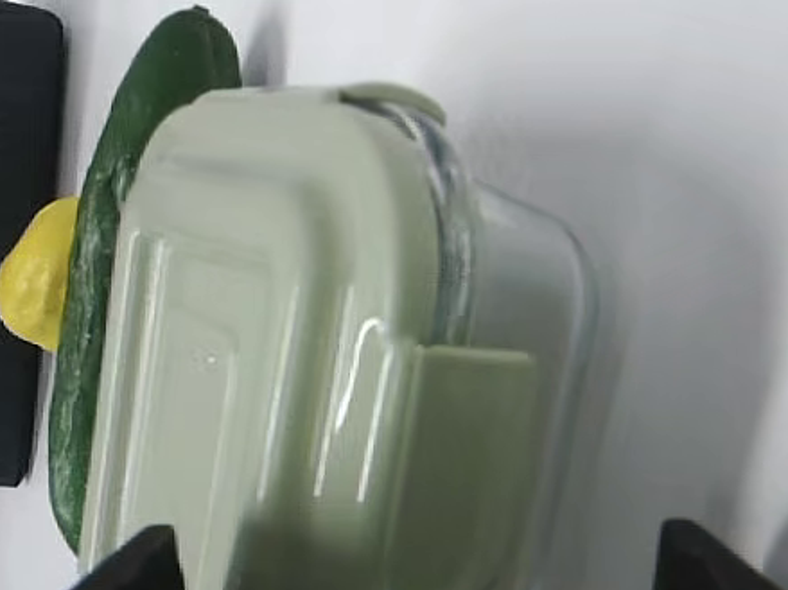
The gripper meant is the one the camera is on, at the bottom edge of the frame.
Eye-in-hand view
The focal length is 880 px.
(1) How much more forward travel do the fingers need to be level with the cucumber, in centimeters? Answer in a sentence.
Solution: The cucumber lies ahead of the gripper tips, along the gripper axis, by 16.9 centimeters.
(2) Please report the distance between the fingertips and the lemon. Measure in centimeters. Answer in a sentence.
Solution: Measured at the fingertips, my distance to the lemon is 25.0 centimeters.
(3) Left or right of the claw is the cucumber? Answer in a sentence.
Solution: Relative to my fingers, the cucumber is on my left.
